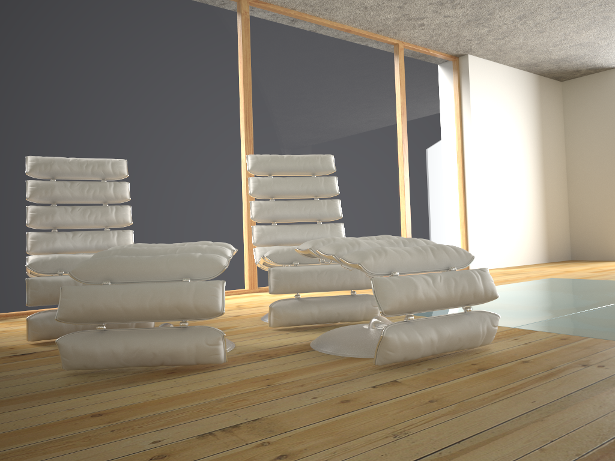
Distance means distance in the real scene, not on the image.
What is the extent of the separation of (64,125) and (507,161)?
4956 millimetres

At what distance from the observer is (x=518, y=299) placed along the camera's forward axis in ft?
11.1

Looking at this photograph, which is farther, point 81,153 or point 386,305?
point 81,153

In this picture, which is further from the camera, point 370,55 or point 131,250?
point 370,55

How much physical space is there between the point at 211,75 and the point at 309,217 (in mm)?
1665

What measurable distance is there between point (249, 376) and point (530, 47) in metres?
5.49

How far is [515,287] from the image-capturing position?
13.4 ft

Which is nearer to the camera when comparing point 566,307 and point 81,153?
point 566,307

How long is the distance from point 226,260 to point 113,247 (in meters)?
0.57

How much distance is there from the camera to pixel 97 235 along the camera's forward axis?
3.05 m

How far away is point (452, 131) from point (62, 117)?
4136mm

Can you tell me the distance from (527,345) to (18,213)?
2992 mm

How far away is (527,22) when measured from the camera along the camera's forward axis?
5.17m

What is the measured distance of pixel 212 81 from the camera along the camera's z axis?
4212mm

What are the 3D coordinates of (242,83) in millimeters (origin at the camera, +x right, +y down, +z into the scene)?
(-529, -1078, 4365)

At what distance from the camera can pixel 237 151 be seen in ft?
14.2

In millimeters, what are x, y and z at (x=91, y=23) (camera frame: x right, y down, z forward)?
(-1486, -1318, 3664)

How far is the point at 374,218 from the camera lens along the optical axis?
5217 millimetres

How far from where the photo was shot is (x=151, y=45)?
3918mm

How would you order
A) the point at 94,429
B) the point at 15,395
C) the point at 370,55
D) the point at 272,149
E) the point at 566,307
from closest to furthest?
1. the point at 94,429
2. the point at 15,395
3. the point at 566,307
4. the point at 272,149
5. the point at 370,55

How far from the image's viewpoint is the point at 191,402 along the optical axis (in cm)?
146

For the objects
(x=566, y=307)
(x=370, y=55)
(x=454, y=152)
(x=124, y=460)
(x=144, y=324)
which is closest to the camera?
(x=124, y=460)

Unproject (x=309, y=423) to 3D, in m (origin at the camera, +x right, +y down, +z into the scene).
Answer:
(0.00, 0.50, 1.26)
